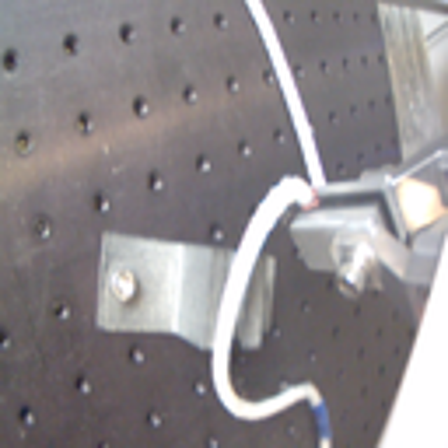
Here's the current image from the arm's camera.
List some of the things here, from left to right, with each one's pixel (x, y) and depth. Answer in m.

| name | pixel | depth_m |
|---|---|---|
| metal screw | [124, 285] | 0.136 |
| silver metal bracket | [148, 285] | 0.145 |

